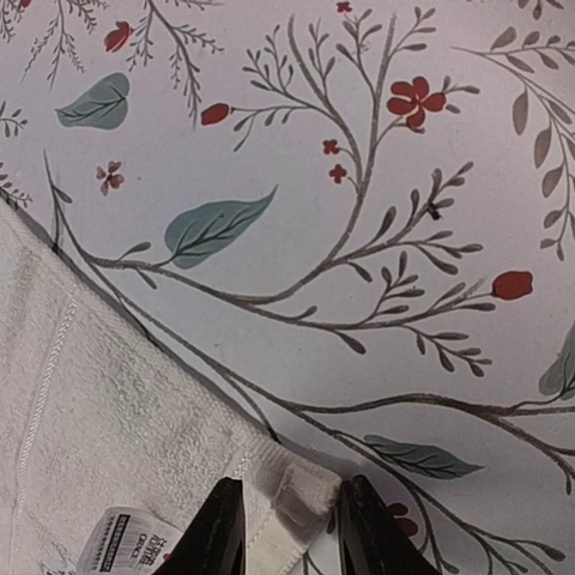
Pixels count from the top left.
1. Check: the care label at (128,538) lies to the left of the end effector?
Yes.
